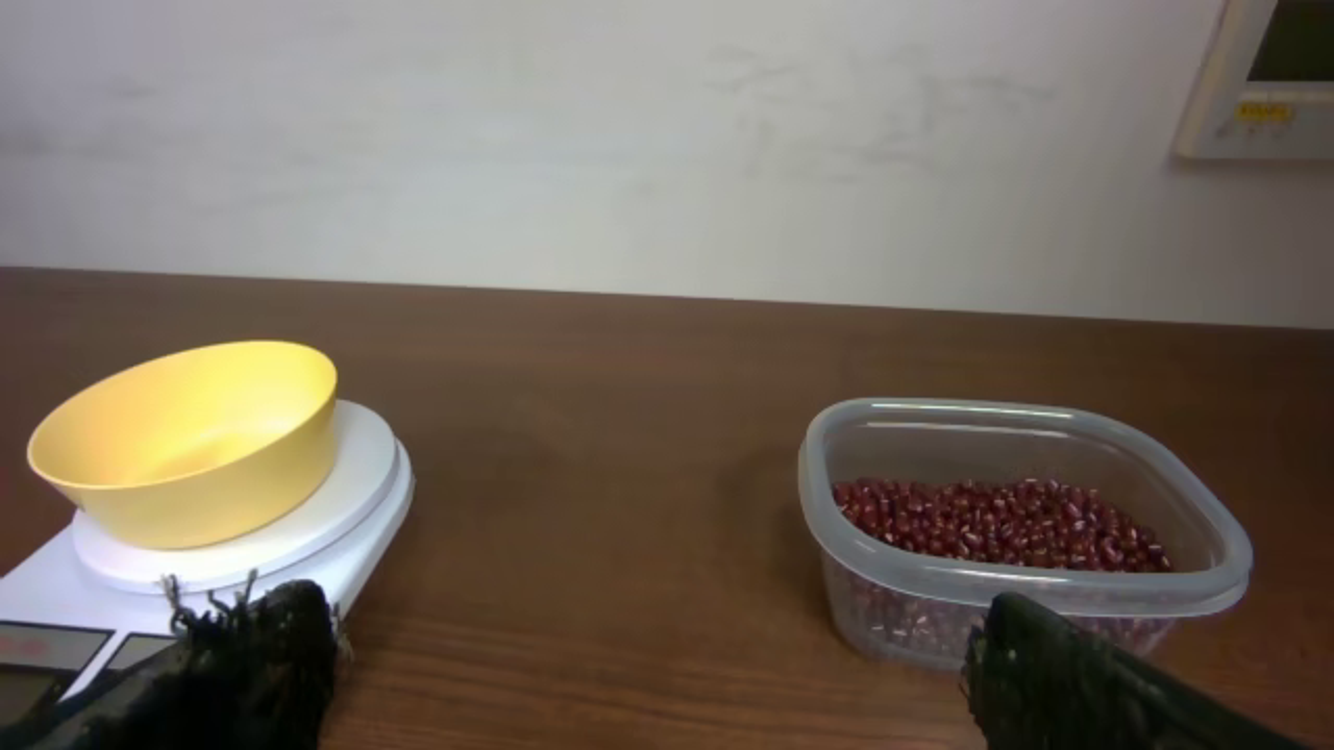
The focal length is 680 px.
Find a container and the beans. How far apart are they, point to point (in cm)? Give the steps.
Container: at (876, 605), depth ≈ 26.4 cm
Beans: at (1001, 519), depth ≈ 29.6 cm
Difference across the image ≈ 7.0 cm
Depth difference = 29.6 − 26.4 = 3.2 cm
Total distance = √(difference across the image² + depth difference²) = √(7.0² + 3.2²) = 7.7 cm
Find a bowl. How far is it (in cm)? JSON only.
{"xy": [188, 436], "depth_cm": 34.6}
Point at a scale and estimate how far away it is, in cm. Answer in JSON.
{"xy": [357, 519], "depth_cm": 31.7}
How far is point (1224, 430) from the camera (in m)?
0.444
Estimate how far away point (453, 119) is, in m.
0.577
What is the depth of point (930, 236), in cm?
58.1
